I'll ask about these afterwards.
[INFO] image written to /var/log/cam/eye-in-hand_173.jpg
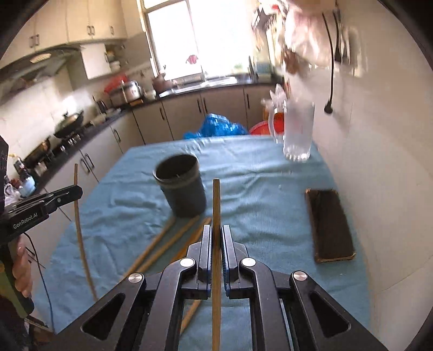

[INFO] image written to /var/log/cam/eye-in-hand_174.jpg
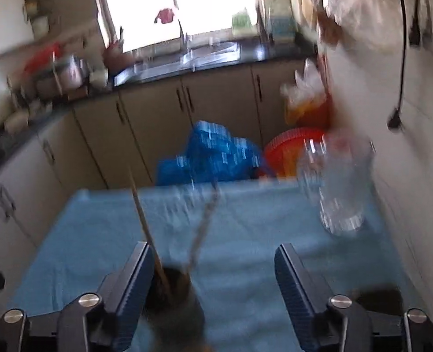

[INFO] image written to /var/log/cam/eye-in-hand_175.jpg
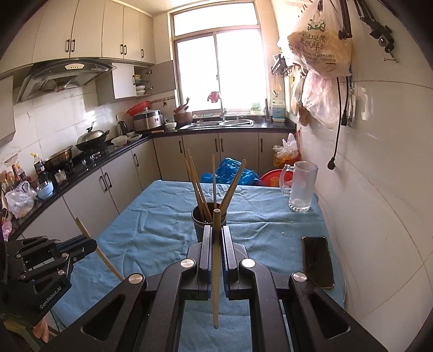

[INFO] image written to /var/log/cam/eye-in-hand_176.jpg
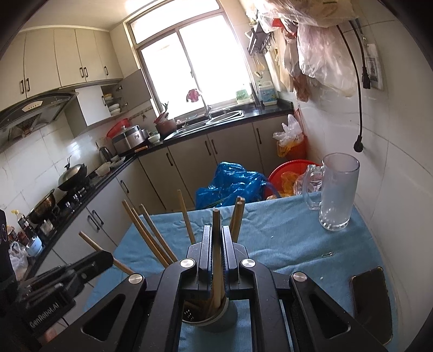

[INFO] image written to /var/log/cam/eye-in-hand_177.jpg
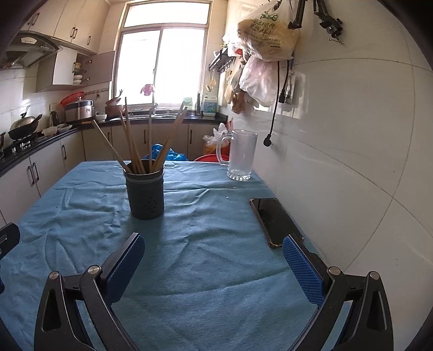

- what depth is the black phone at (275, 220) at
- 13.7 in
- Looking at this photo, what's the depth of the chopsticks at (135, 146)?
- 12.2 in
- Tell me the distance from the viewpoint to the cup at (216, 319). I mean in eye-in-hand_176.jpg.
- 6.3 in
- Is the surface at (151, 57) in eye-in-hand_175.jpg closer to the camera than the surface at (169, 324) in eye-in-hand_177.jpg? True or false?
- false
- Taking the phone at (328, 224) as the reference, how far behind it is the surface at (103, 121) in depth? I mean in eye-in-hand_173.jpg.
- 37.2 in
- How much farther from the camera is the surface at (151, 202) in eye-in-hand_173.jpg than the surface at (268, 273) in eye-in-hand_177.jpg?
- 5.7 in
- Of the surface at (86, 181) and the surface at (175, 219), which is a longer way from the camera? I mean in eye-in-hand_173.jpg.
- the surface at (86, 181)
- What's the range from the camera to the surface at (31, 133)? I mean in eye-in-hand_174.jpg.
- 45.6 in
